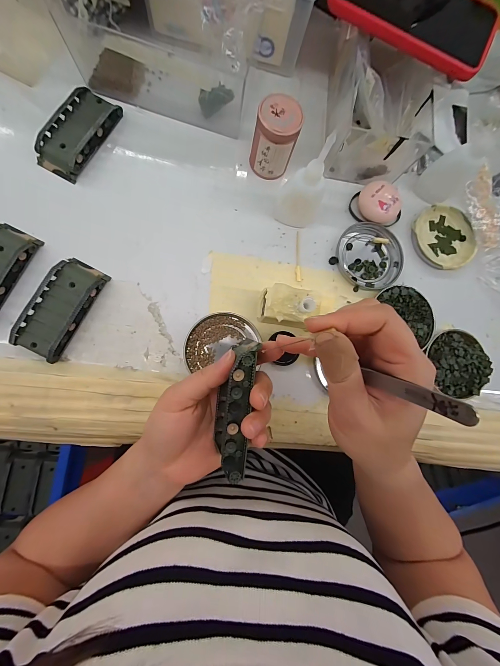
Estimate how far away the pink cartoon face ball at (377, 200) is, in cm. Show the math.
Edges: (381, 180), (381, 225)
Actual span ≈ 5.2 cm
Apparent span = 225 - 180 = 45 px
Focal length ≈ 270 px
Depth = focal length * actual span / apparent span = 270 * 5.2 / 45 = 31.2 cm
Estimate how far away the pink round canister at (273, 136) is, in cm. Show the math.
Edges: (284, 94), (269, 180)
Actual span ≈ 9.3 cm
Apparent span = sqrt((284 - 269)^2 + (180 - 94)^2) = 87 px
Depth = focal length * actual span / apparent span = 270 * 9.3 / 87 = 28.9 cm
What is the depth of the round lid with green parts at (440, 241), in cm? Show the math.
Edges: (411, 237), (475, 237)
Actual span ≈ 7.8 cm
Apparent span = 475 - 411 = 64 px
Depth = focal length * actual span / apparent span = 270 * 7.8 / 64 = 32.9 cm
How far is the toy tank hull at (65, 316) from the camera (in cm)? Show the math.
Edges: (86, 264), (30, 351)
Actual span ≈ 10.0 cm
Apparent span = sqrt((86 - 30)^2 + (351 - 264)^2) = 103 px
Depth = focal length * actual span / apparent span = 270 * 10.0 / 103 = 26.2 cm
